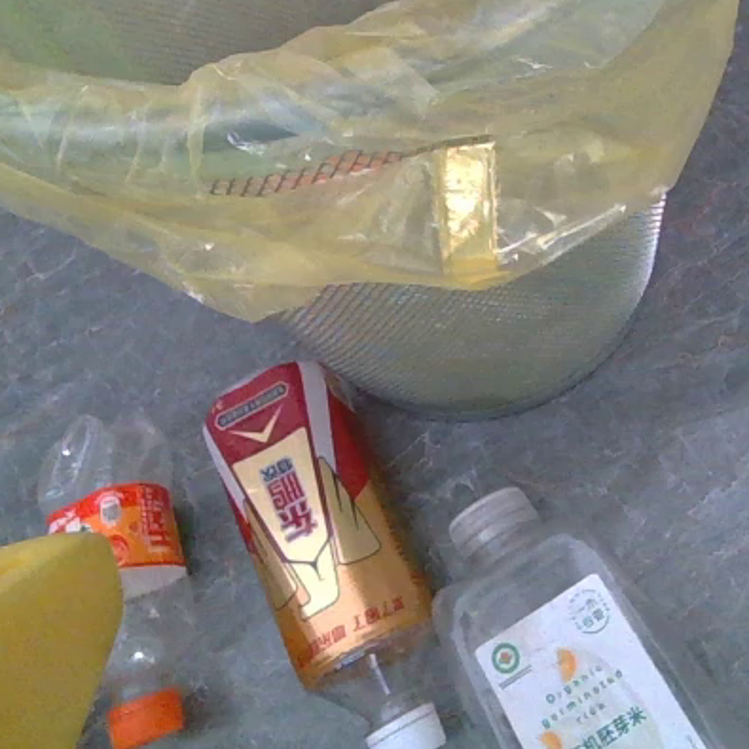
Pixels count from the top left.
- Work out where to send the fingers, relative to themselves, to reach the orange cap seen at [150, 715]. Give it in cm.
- 15.0cm left / 24.1cm down / 14.3cm forward
